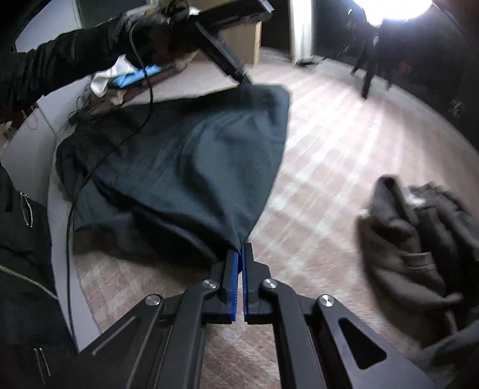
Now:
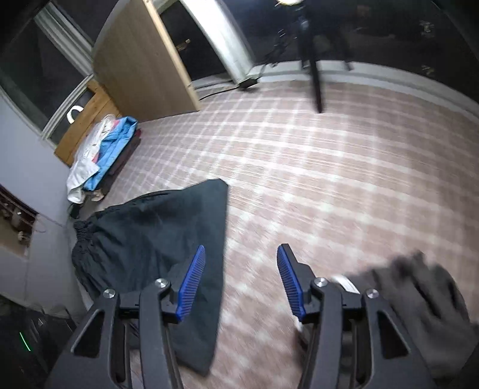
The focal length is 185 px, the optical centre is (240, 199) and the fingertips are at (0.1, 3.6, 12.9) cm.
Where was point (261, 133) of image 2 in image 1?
[307, 99]
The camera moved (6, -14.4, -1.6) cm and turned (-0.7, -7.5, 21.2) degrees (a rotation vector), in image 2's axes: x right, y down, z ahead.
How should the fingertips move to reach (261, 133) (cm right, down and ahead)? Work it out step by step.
Same point in image 1: (307, 99)
Lens distortion: too large to triangulate
Depth ≈ 28.4 cm
Right of the camera ≈ 3.4 cm
Down from the camera ≈ -10.6 cm
From the fingertips = (right, down, depth) - fingertips = (3.4, -10.6, 28.4) - (0.1, 3.6, 12.9) = (3.3, -14.2, 15.5) cm
Is that point where the fingertips would close? no
